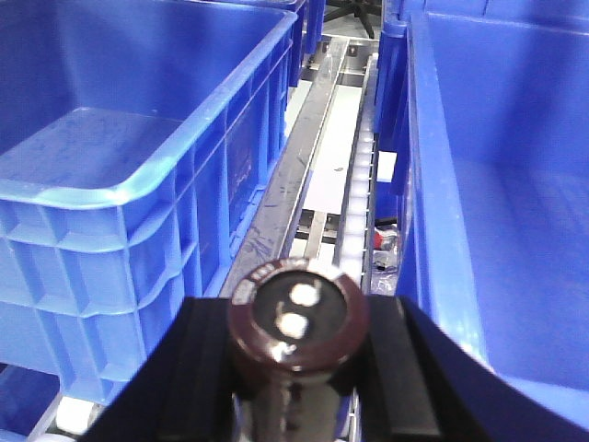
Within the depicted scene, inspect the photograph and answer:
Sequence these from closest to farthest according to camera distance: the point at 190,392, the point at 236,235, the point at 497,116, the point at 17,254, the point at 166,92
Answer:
the point at 190,392, the point at 17,254, the point at 236,235, the point at 497,116, the point at 166,92

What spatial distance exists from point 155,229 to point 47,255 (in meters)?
0.05

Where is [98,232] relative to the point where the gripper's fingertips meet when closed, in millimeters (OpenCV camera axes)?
(-91, -19, 102)

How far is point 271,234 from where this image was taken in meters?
0.44

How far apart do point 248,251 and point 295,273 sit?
32.3 centimetres

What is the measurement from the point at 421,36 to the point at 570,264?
25.5cm

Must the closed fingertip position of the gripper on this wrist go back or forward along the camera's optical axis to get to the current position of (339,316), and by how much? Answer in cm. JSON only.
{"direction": "back", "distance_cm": 2.9}

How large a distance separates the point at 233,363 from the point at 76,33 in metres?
0.63

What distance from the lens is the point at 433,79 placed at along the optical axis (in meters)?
0.34

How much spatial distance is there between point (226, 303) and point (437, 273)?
0.10m

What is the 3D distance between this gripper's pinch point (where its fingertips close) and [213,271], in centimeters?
27.0

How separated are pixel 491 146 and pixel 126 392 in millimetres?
557

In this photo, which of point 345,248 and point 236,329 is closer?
point 236,329

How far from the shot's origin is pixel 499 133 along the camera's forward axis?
1.798 ft

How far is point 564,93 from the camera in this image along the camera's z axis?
1.671 ft

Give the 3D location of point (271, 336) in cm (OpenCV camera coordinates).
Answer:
(-0.4, 2.4, 8.6)

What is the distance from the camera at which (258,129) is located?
0.47 meters

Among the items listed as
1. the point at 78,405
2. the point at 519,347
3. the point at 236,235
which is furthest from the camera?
the point at 236,235

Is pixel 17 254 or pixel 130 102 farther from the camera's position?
pixel 130 102

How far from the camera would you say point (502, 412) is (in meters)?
0.08

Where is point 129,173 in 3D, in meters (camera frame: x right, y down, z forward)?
(-0.189, -0.040, 0.544)

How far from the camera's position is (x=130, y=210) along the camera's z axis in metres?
0.22

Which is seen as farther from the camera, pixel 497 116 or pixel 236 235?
pixel 497 116

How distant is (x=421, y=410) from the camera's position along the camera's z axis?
87mm

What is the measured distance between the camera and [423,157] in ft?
0.80

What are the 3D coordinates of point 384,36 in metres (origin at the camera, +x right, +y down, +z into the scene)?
(0.118, -0.221, 0.603)

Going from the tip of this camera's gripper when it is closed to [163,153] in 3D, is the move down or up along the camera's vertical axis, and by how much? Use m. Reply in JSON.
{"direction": "up", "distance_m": 0.060}
